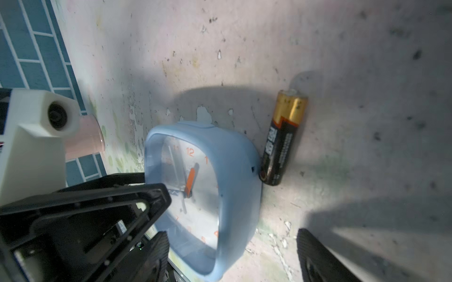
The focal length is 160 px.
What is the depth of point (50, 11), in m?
0.415
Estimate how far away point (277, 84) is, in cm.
8.8
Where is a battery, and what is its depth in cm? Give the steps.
Position in the image: (284, 139)
Opposite edges: (268, 134), (293, 141)
Size in the image = sqrt((293 - 268)^2 + (141 - 134)^2) = 26 px
Real size ≈ 1.3 cm
Depth = focal length * real size / size in the image = 160 * 1.3 / 26 = 8.0 cm
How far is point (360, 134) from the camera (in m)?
0.071
